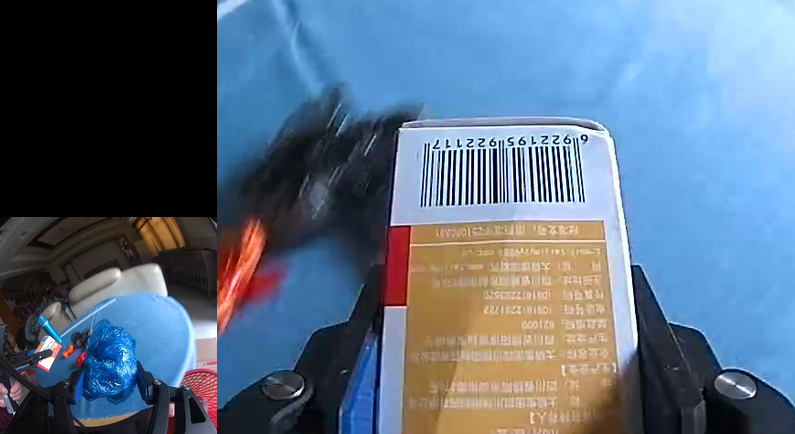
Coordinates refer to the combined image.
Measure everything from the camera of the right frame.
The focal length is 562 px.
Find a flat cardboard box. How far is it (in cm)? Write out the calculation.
Location: (514, 322)
Edges: (381, 329), (636, 316)
Span in the image = √((636 - 381)² + (329 - 316)²) = 255 px
Actual span ≈ 4.6 cm
Distance from the camera = focal length · actual span / span in the image = 562 · 4.6 / 255 = 10.1 cm
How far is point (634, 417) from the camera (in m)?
0.08
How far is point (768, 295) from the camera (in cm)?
28.3
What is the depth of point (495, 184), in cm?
11.2
